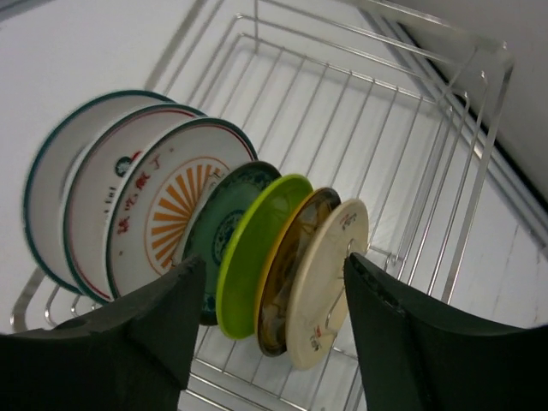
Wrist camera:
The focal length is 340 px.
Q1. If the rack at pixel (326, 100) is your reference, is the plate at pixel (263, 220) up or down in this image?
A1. down

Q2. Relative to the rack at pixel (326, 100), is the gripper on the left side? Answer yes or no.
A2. yes

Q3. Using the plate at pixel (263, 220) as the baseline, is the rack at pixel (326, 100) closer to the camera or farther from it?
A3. farther

